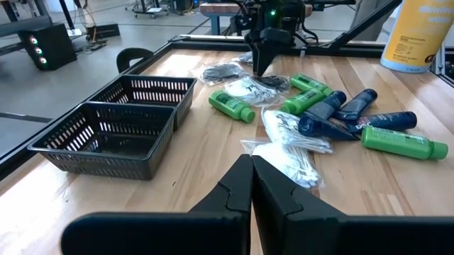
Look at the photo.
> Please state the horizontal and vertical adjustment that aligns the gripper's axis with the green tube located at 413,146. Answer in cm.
It's 25.0 centimeters to the right and 7.6 centimeters down in the gripper's frame.
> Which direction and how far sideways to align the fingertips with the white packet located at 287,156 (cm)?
Roughly 6.8 centimeters to the right.
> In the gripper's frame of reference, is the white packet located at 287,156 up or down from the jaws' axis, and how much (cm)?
Shift 8.3 centimeters down.
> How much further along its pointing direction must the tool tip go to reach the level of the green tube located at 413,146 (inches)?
7.7 inches more.
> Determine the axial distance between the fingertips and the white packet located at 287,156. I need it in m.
0.177 meters.
